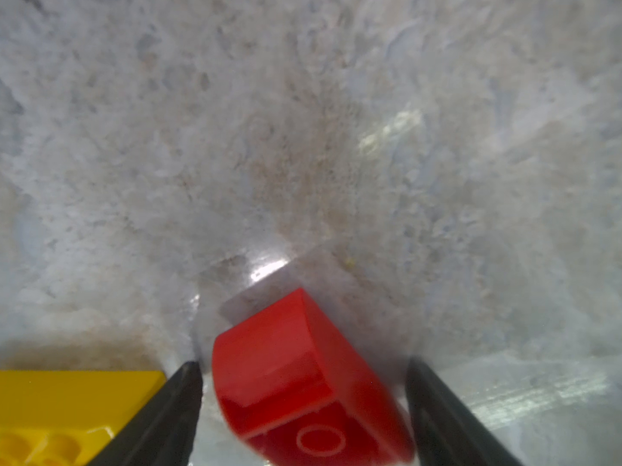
Query: In this view, are the fingertips located to the right of the yellow lego at 59,403? (yes/no)
Result: Yes.
Query: The red lego at 304,380 is the target. Which way does the yellow lego at 59,403 have to move in the image to reach it, right or left?
Result: right
